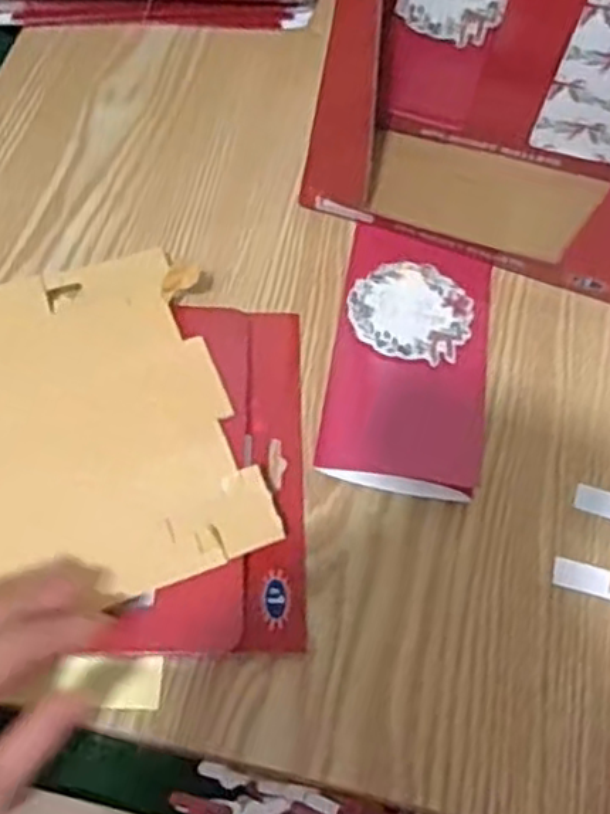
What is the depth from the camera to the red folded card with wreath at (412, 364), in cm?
48.7
